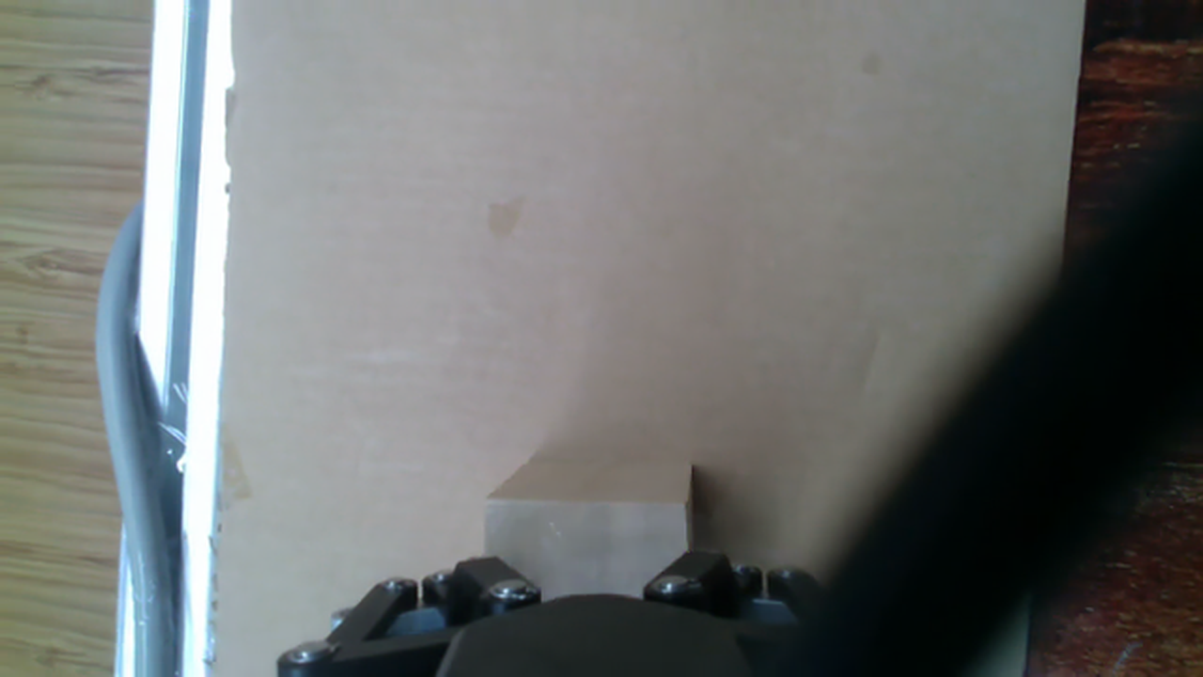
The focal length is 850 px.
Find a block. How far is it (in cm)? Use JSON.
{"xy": [587, 518], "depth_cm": 23.5}
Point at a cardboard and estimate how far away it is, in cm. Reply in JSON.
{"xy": [636, 232], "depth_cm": 29.4}
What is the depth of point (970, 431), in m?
0.28
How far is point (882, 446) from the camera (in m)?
0.29
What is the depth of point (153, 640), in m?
0.32
